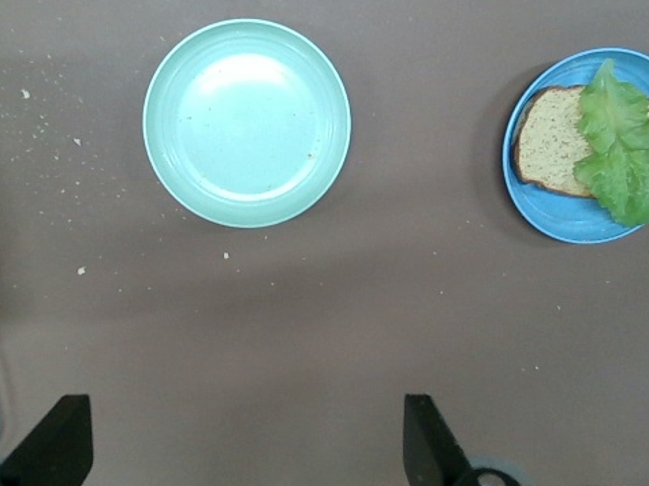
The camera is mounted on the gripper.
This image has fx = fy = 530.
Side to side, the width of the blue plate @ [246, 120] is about 198 millimeters.
